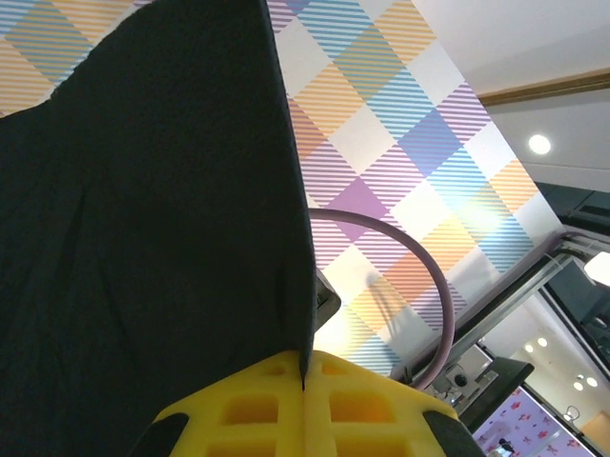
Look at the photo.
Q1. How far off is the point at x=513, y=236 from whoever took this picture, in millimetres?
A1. 724

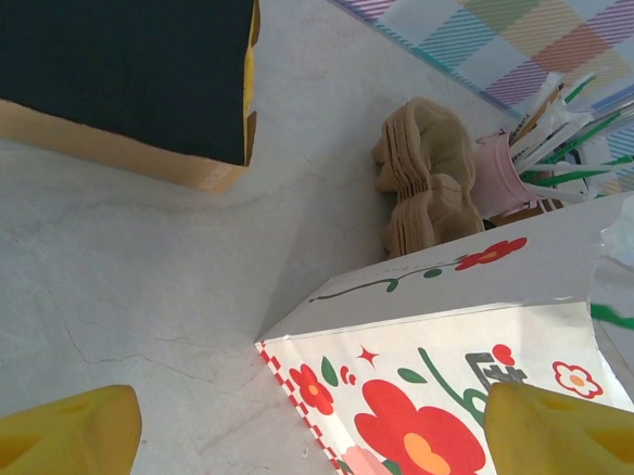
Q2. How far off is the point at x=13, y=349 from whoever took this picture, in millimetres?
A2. 262

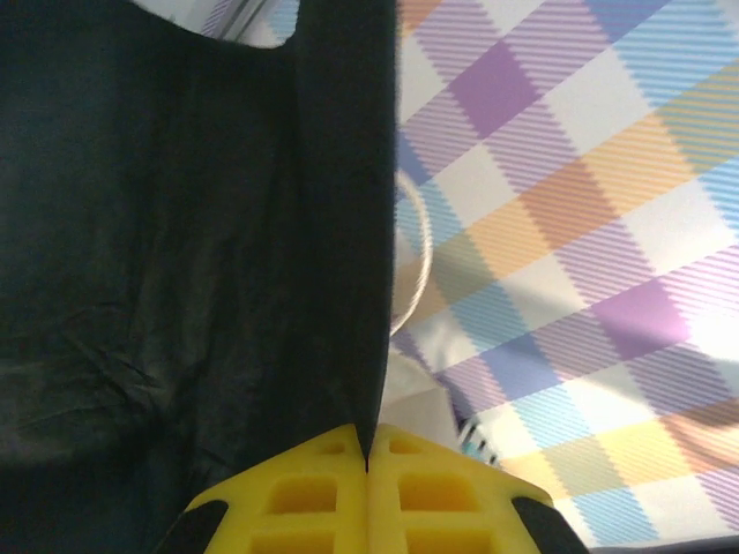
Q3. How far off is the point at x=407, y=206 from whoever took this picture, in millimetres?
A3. 682

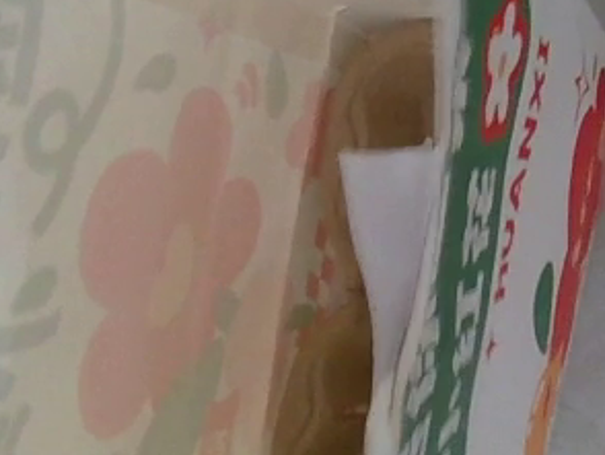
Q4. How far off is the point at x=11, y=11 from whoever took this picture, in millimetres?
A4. 176

